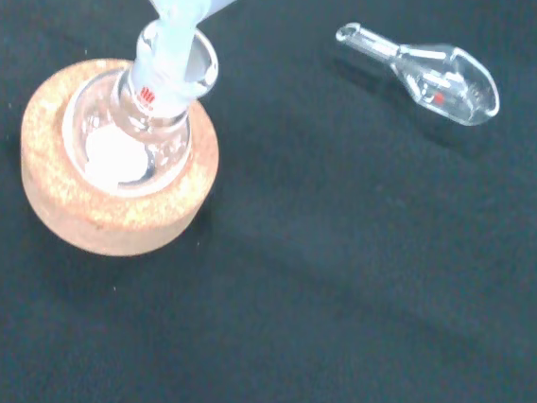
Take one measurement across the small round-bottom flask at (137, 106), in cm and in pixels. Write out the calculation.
Physical size ≈ 4.4 cm
Edge pixels: (83, 86), (189, 125)
Size in the image = √((189 - 83)² + (125 - 86)²) = 113 px
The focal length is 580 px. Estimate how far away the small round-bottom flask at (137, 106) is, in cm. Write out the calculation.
Distance from the camera = focal length × physical size / size in the image = 580 × 4.4 / 113 = 22.6 cm
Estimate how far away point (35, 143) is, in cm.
22.2
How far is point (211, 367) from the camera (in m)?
0.24
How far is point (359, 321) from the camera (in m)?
0.27
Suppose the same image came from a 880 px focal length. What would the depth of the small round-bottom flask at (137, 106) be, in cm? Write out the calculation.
Distance from the camera = focal length × physical size / size in the image = 880 × 4.4 / 113 = 34.3 cm
